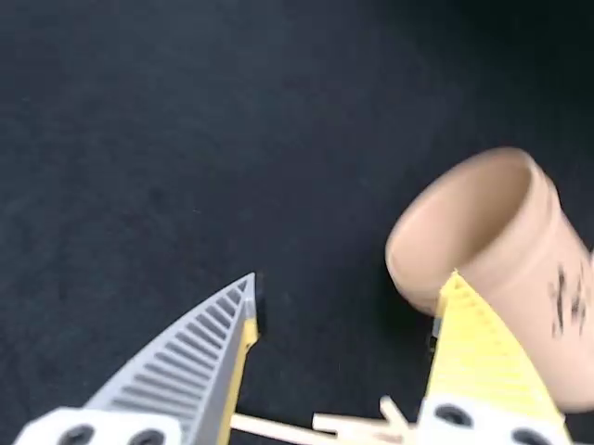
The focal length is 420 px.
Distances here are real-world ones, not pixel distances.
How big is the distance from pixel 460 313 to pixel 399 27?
0.165 meters

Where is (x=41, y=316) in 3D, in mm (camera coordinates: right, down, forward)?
(-108, 44, 187)

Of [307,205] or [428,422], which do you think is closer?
[428,422]

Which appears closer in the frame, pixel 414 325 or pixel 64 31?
pixel 64 31

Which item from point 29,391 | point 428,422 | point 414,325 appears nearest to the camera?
point 428,422

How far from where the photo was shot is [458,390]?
0.272 ft

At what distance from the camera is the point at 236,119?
0.203m

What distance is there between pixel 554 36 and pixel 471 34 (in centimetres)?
5.1

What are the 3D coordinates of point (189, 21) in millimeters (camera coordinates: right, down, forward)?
(-46, -92, 201)

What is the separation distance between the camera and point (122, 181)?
0.636 feet

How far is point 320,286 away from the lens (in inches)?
8.19

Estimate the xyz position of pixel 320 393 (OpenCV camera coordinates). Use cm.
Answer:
(1.6, 8.6, 20.7)

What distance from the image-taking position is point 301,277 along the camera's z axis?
20.6 centimetres

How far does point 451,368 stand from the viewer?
8.9 cm

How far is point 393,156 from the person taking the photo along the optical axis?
8.50 inches

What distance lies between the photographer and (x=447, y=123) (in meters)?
0.221

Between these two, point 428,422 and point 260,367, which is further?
point 260,367

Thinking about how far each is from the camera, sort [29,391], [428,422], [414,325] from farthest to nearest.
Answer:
[414,325]
[29,391]
[428,422]

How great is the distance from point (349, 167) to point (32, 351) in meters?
0.168

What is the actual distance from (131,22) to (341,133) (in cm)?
11.1

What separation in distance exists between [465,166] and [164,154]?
15.3 cm

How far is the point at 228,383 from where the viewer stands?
96mm
